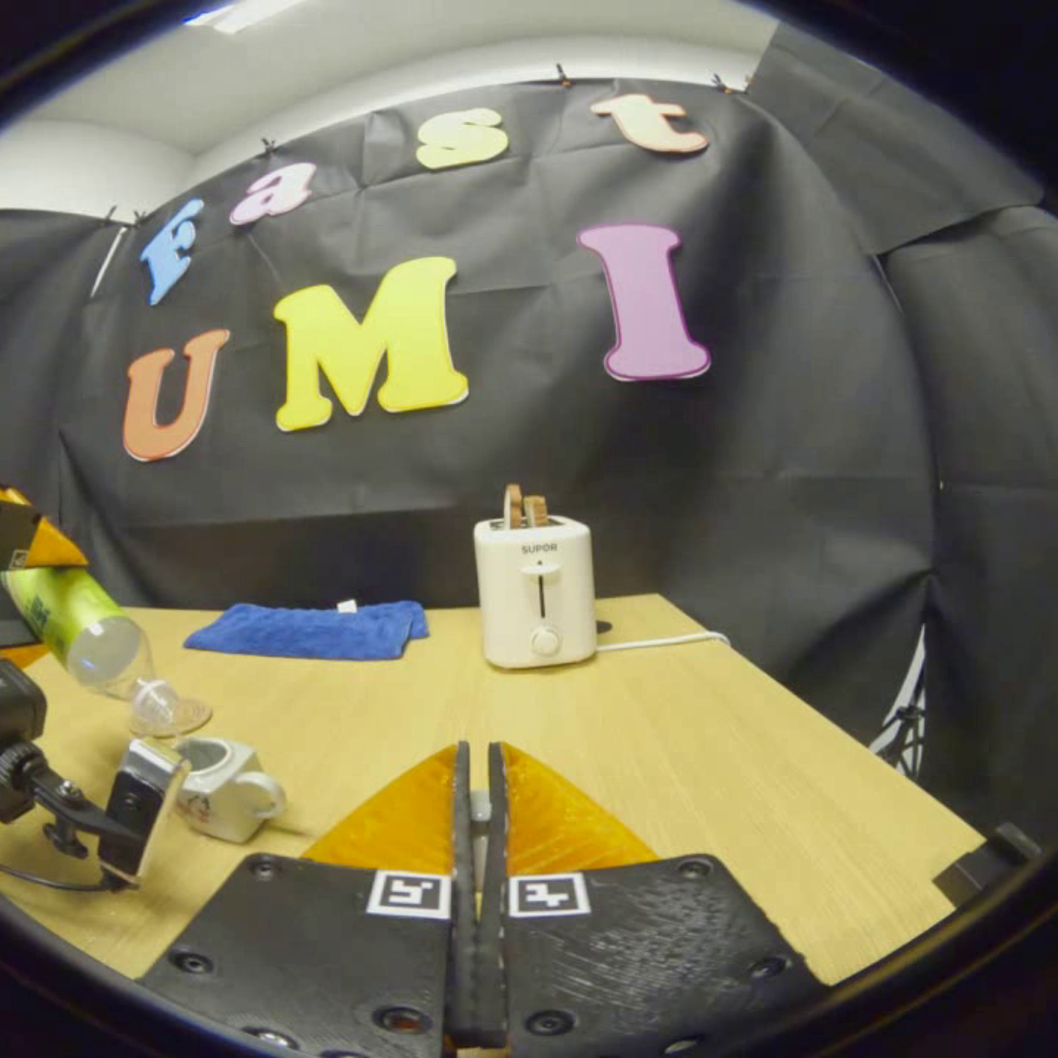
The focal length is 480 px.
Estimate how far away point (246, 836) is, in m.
0.23
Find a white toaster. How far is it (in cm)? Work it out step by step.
Pixel: (537, 556)
Edges: (479, 595), (592, 586)
Size in pixels = sqrt((592 - 479)^2 + (595 - 586)^2) = 113 px
True size: about 12.2 cm
Depth = focal length * true size / size in pixels = 480 * 12.2 / 113 = 51.8 cm
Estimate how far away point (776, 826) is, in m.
0.20
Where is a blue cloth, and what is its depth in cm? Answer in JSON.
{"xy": [256, 629], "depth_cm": 67.7}
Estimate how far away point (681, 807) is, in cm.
24.4
